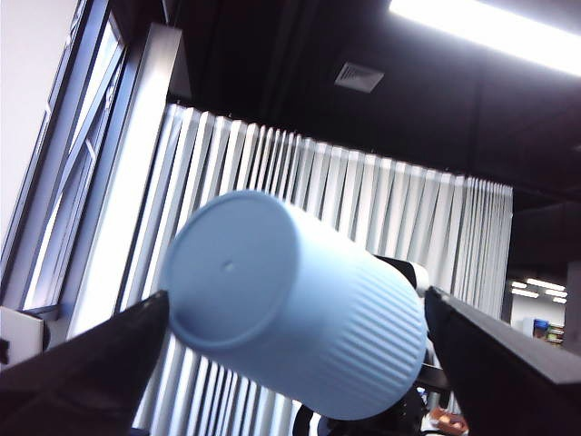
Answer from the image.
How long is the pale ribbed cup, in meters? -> 0.095 m
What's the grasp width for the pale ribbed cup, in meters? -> 0.054 m
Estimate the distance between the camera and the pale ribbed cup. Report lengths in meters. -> 0.117 m
